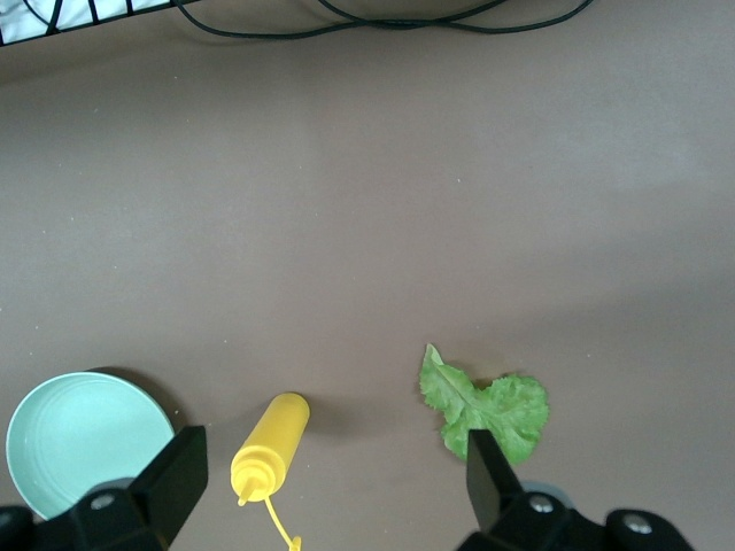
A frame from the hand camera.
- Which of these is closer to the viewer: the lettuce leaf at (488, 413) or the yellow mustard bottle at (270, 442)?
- the yellow mustard bottle
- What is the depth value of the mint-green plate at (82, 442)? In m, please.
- 0.528 metres
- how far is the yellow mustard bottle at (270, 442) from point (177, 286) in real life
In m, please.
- 0.219 metres
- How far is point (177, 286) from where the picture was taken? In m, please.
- 0.506 metres
